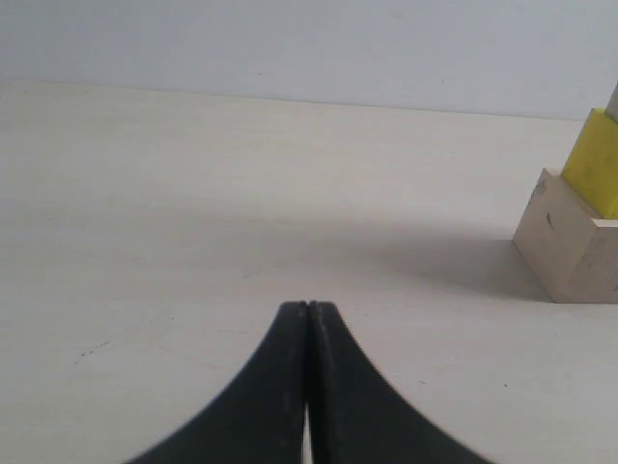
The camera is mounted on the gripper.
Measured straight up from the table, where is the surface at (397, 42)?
91 mm

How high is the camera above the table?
264 mm

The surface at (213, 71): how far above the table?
33 mm

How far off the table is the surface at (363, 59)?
65 mm

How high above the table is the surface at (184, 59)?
46 mm

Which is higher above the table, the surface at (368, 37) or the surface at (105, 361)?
the surface at (368, 37)

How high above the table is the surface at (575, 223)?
66 mm

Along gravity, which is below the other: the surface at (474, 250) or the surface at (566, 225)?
the surface at (474, 250)

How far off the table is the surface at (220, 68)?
37 mm

